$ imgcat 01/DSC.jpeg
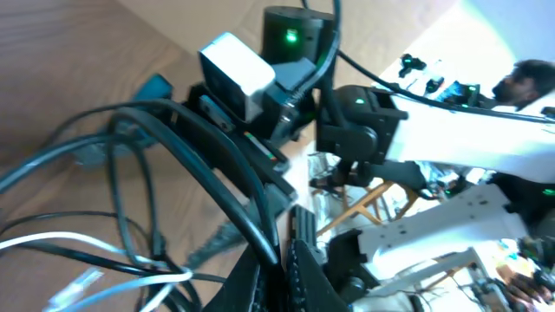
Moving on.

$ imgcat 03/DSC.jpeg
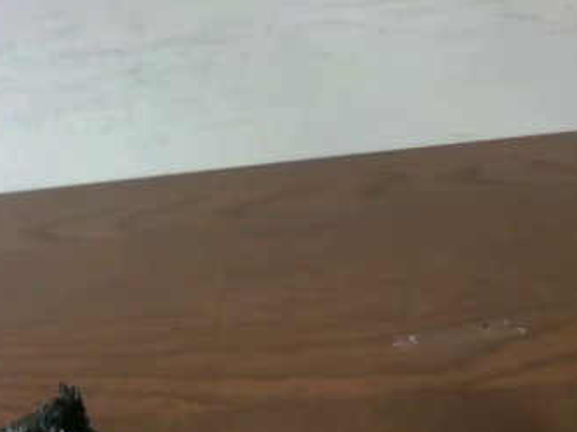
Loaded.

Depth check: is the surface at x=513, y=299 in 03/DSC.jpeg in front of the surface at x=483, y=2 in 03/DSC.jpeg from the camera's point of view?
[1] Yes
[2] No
1
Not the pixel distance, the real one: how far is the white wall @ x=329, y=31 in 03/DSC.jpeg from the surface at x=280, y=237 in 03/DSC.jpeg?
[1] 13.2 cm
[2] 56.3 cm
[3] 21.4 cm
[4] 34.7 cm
3
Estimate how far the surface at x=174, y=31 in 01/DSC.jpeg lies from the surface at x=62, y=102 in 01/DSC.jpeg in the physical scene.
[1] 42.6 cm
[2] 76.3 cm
1
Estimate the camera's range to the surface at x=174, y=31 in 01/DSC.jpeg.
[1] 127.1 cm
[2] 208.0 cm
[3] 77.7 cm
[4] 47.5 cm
3
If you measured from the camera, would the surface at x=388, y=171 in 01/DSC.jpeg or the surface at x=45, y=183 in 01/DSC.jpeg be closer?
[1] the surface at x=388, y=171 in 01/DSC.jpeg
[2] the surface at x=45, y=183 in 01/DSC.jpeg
2
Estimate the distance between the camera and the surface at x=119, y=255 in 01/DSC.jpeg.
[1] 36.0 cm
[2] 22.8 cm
1
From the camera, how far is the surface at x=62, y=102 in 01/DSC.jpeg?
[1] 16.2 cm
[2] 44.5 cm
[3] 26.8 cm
2
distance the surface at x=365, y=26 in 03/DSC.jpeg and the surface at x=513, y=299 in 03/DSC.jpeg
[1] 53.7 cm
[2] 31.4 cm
2
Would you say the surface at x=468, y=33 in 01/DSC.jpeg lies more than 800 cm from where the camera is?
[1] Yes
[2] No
2
